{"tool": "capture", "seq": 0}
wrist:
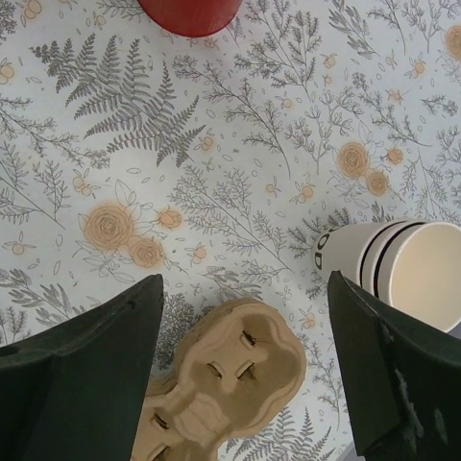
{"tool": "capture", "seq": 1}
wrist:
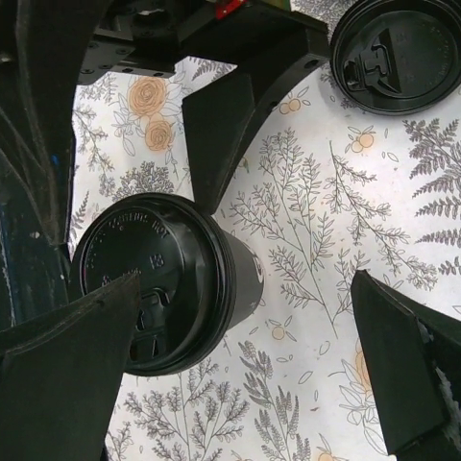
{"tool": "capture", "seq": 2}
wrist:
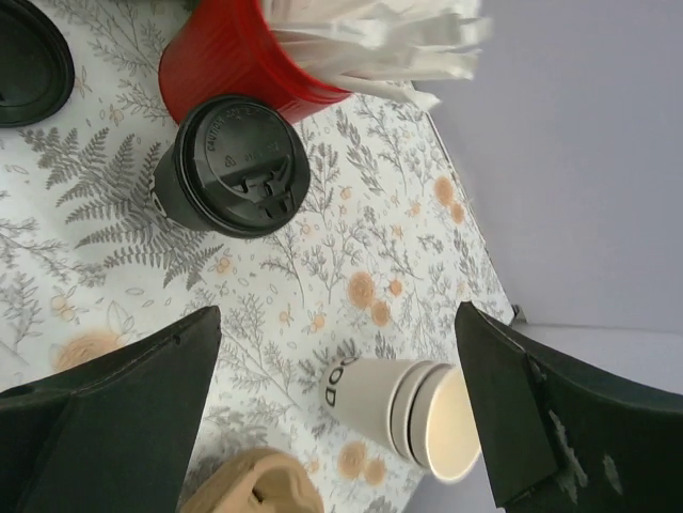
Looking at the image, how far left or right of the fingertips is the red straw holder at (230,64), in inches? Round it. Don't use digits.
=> left: three inches
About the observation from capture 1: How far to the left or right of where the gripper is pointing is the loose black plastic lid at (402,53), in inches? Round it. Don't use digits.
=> right: four inches
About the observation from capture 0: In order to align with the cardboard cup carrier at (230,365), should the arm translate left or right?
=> left
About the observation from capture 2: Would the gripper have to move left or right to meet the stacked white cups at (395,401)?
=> right
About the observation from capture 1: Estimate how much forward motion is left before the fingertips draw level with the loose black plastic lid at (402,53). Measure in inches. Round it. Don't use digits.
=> seven inches
